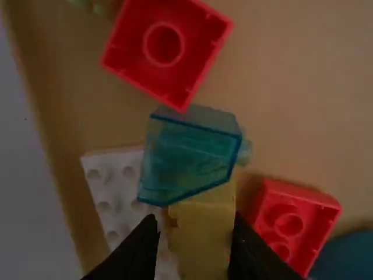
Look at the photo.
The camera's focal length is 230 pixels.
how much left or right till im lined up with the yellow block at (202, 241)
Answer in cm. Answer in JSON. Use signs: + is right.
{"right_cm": 0.3}
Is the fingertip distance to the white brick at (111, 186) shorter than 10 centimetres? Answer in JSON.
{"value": true}
